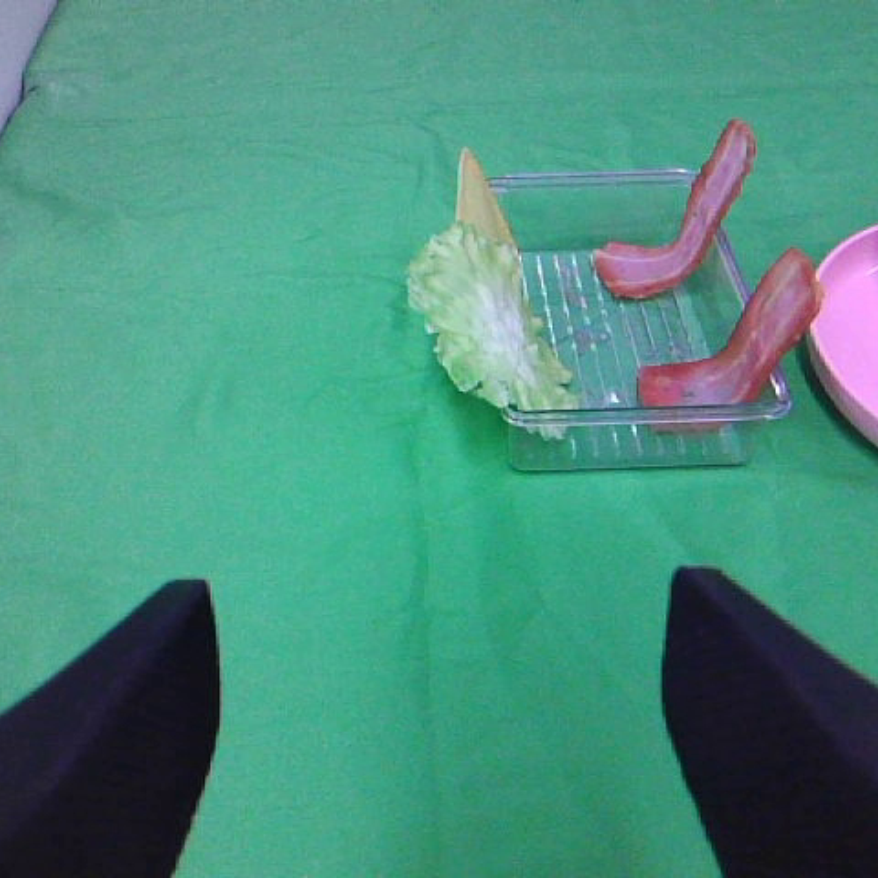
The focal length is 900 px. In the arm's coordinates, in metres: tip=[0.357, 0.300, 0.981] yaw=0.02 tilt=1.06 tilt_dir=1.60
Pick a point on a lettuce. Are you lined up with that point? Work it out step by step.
Lettuce: at (494, 352)
Spot straight below the gripper: below the image
Gap right in the image ≈ 0.032 m
Gap up in the image ≈ 0.238 m
Image right, in the arm's axes = (cos(yaw), sin(yaw)) = (cos(0.02), sin(0.02)) = (1.000, 0.020)
Image up, in the arm's axes = (-sin(yaw), cos(yaw)) = (-0.020, 1.000)
Move = gap right × image right + gap up × image up = 0.032 × (1.000, 0.020) + 0.238 × (-0.020, 1.000) = (0.027, 0.239) m
Target = tip + move = (0.357, 0.300) + (0.027, 0.239) = (0.384, 0.539) m
Distance to move = √(0.027² + 0.239²) = 0.241 m
Lined up (within 0.02 m)? 0.241 ≥ 0.02, so no
